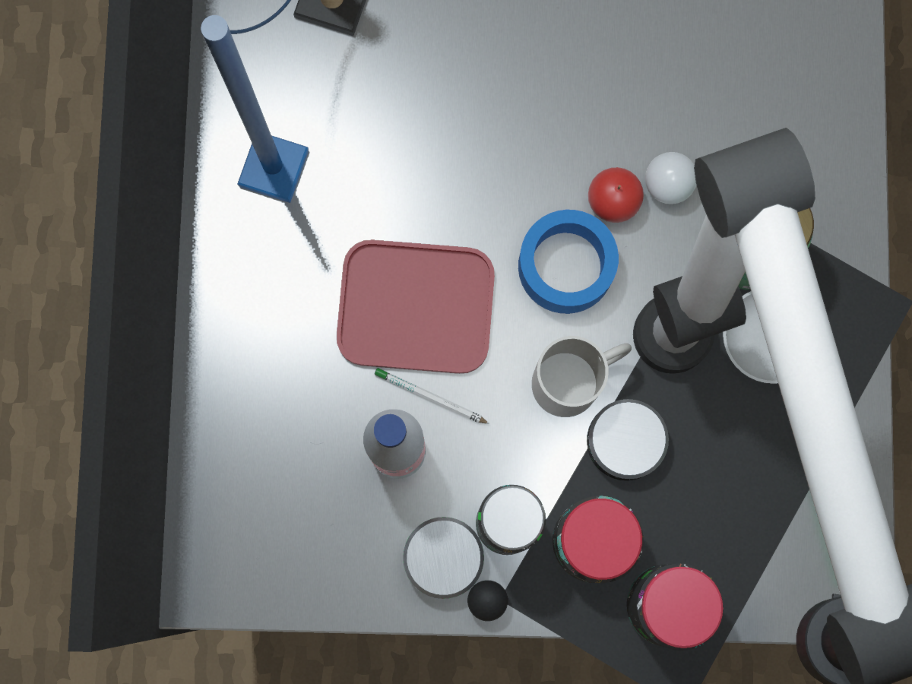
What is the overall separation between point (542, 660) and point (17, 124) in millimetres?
1286

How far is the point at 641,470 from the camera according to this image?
5.231 feet

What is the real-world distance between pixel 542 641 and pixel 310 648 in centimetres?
38.3

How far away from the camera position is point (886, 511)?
1.624 metres

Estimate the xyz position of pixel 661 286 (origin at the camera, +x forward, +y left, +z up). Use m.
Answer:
(1.455, -0.198, 0.054)

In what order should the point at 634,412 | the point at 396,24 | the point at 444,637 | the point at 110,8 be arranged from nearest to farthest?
the point at 110,8 < the point at 634,412 < the point at 396,24 < the point at 444,637

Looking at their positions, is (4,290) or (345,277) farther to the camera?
(4,290)

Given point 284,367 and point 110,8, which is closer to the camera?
point 110,8

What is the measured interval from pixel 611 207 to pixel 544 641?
1080mm

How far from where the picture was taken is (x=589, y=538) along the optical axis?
1.524 m

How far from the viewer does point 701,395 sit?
5.388ft

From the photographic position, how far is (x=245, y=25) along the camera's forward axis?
170.5cm

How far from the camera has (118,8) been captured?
4.555ft

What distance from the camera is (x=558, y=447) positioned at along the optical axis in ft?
5.358

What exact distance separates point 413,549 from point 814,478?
0.549 metres

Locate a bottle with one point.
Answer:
[394,443]

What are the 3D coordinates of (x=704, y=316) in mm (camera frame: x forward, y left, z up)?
(1417, -233, 24)

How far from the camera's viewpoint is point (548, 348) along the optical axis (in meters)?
1.544
